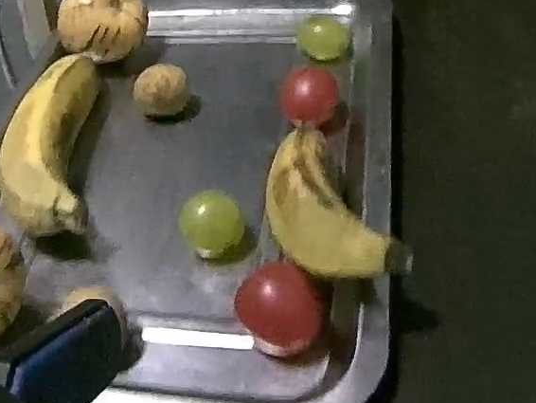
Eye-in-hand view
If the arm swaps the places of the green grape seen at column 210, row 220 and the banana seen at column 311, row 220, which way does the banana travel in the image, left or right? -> left
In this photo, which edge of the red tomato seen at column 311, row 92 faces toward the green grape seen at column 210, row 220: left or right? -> left
